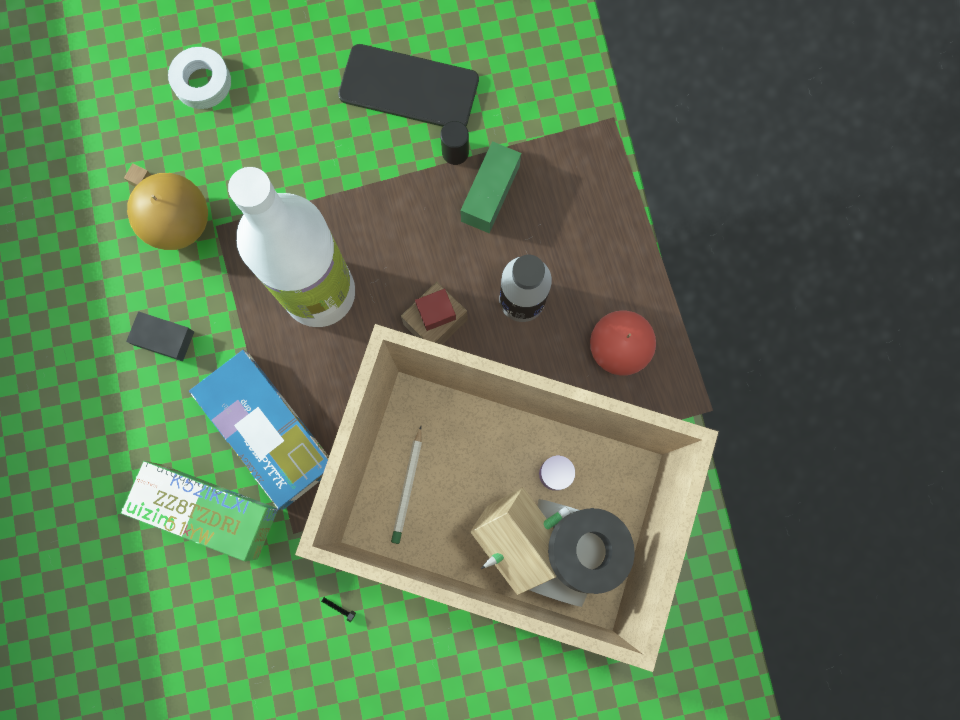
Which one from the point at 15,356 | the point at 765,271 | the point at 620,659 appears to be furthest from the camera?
the point at 765,271

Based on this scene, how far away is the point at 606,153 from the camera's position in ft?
3.231

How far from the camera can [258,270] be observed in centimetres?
76.2

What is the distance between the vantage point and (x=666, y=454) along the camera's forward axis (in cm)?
90.2

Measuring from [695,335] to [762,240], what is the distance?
245 mm

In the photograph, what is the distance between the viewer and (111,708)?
0.883 m

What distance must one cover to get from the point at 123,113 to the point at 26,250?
0.178m

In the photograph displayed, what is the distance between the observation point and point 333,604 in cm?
89.6

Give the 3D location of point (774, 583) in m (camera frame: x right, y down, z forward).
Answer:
(0.562, 0.426, 1.756)

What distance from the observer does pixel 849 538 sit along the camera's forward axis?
177.2cm

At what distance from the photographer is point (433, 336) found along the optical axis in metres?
0.903

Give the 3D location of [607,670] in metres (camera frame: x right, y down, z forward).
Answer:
(0.124, 0.301, 0.892)

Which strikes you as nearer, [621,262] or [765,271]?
[621,262]

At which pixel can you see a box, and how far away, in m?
(262,429), 0.903 m

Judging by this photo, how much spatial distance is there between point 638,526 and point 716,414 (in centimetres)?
95.2

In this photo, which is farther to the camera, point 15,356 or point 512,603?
point 15,356

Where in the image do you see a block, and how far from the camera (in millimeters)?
(160, 336), 925 millimeters

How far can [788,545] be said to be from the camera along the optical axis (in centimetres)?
176.8

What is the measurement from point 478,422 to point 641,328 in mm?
188
